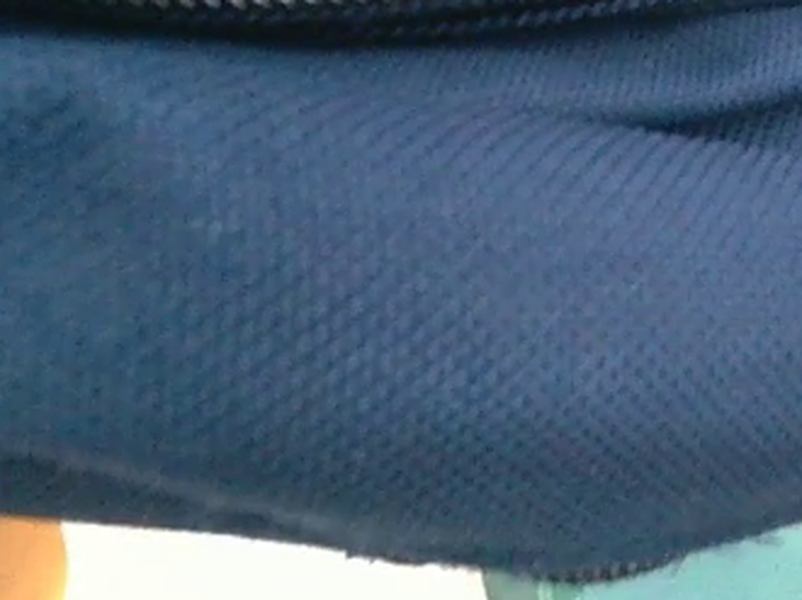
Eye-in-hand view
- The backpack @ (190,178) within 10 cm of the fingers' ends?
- yes
